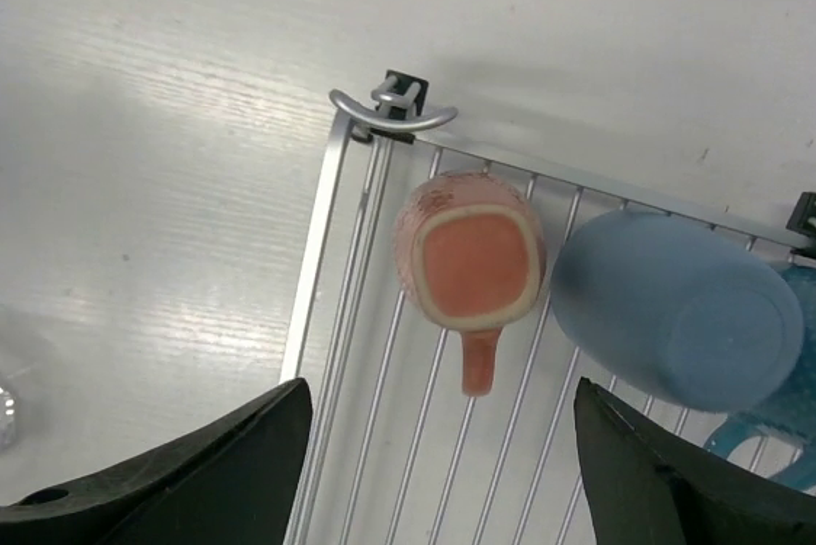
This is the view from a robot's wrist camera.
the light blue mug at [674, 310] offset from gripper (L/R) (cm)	8 right
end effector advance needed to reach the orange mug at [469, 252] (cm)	6
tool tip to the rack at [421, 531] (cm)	25
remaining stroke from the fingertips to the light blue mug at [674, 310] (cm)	4
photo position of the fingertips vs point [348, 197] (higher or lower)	lower
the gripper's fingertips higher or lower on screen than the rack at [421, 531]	higher
